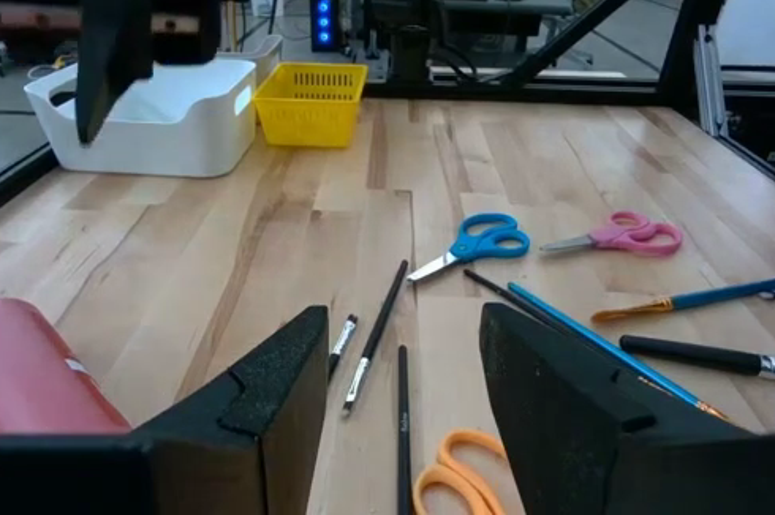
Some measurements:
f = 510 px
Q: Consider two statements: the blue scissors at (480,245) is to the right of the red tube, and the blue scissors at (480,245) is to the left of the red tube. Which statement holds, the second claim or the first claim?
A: the first claim
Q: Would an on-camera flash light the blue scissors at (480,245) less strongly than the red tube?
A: yes
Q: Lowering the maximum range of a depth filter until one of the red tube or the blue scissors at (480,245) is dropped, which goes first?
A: the blue scissors
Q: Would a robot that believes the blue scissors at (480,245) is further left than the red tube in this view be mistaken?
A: yes
